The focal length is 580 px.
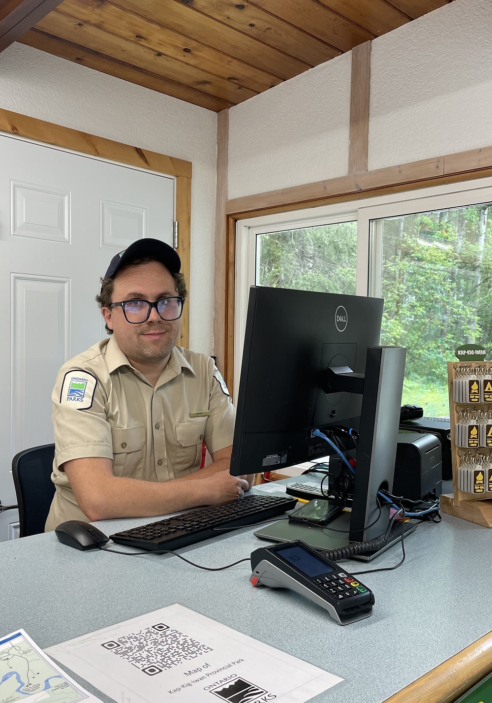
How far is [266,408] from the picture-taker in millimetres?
1132

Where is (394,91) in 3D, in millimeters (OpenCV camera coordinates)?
(602, -1053, 2346)

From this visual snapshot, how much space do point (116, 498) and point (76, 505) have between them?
30 cm

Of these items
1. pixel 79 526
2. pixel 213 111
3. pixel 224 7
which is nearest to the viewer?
pixel 79 526

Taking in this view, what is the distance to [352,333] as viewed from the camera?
1.33 m

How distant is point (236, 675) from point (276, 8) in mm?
2203

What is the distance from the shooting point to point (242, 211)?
3.03 metres

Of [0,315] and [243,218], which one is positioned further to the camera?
[243,218]

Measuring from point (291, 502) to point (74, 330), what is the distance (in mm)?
1519

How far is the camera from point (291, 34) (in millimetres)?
2340

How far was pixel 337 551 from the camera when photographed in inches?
43.0

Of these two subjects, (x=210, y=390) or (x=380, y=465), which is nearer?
(x=380, y=465)

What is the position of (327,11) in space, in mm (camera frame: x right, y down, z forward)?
(304, -1270, 2162)

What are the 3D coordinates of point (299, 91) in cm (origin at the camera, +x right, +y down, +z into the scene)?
(25, -122, 272)

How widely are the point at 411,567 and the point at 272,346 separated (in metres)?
0.49

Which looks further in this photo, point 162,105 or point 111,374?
point 162,105

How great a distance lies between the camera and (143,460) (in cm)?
172

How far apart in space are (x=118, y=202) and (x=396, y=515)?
80.6 inches

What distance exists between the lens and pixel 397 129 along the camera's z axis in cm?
233

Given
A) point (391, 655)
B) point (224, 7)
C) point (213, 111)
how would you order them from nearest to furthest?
1. point (391, 655)
2. point (224, 7)
3. point (213, 111)

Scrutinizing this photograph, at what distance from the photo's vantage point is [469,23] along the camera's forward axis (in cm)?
210

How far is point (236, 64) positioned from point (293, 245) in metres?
0.88

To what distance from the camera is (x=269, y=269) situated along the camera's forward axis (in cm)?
309
